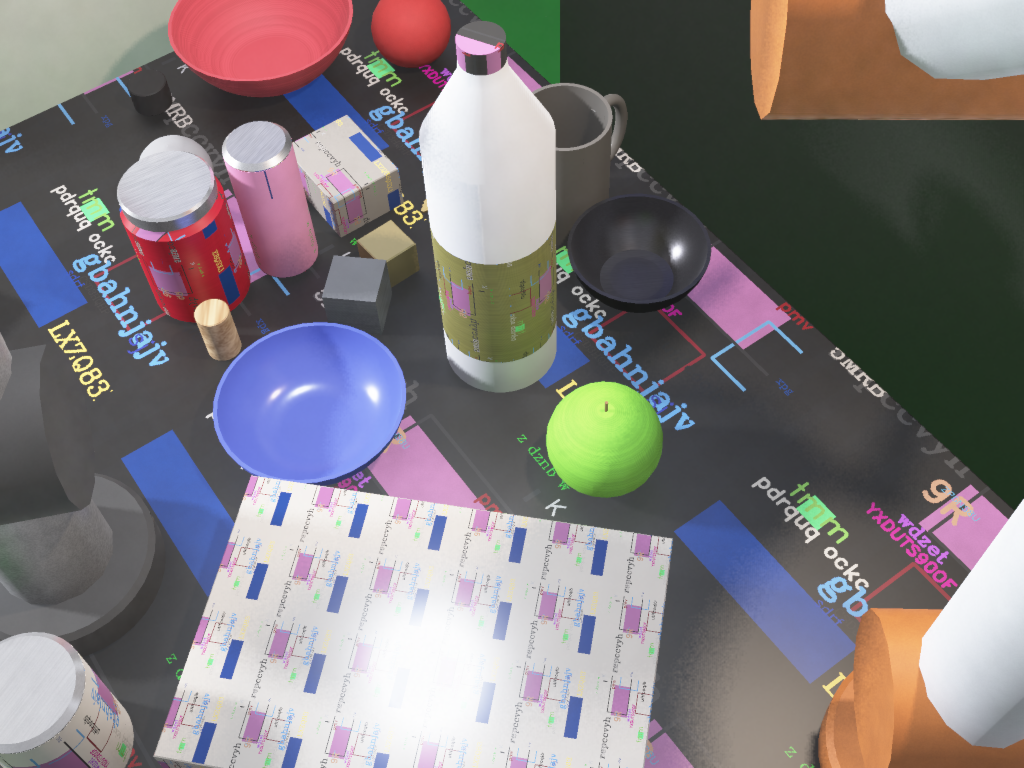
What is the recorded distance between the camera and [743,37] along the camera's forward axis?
124.0 centimetres

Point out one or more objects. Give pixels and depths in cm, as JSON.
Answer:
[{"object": "block", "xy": [358, 293], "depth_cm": 97.5}, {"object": "bowl", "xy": [310, 403], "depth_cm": 96.5}]

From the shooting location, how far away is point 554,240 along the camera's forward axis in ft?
2.860

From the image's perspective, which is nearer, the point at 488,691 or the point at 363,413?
the point at 488,691

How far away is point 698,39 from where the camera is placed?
51.43 inches

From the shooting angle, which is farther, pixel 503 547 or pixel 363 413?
pixel 363 413

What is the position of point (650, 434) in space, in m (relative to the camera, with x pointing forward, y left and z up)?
(0.869, -0.097, -0.035)

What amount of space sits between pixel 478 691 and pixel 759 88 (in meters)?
0.436

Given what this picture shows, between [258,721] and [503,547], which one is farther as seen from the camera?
[503,547]

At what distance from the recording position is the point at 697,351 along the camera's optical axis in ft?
3.234

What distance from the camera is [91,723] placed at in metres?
0.748

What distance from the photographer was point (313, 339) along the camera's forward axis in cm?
96.8

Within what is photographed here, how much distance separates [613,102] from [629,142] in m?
0.535

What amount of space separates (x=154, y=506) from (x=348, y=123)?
1.227 feet

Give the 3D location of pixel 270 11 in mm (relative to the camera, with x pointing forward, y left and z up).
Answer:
(1209, 234, 361)

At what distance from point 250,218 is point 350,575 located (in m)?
0.317

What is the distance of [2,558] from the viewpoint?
78.5cm

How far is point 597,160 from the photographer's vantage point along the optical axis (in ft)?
3.222
